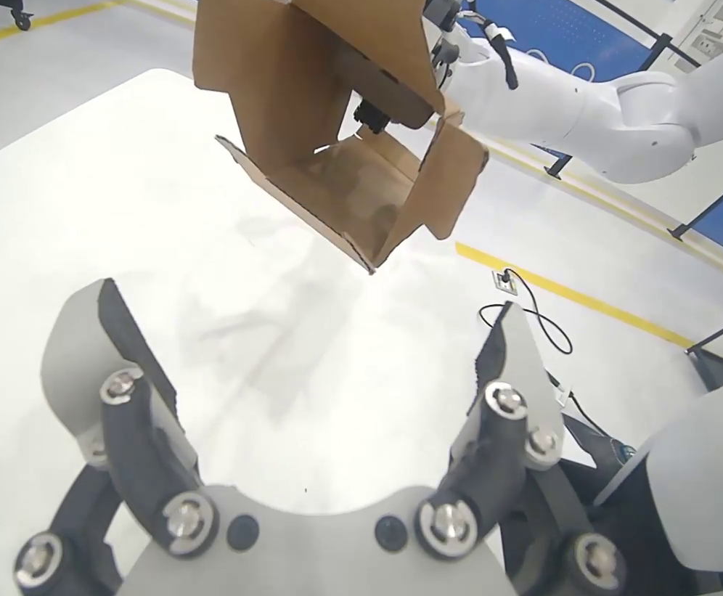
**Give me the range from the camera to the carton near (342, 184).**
~9.0 in

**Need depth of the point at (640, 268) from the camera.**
~103.0 in

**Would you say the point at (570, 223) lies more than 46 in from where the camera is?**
Yes

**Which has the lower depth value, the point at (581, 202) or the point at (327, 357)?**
The point at (327, 357)

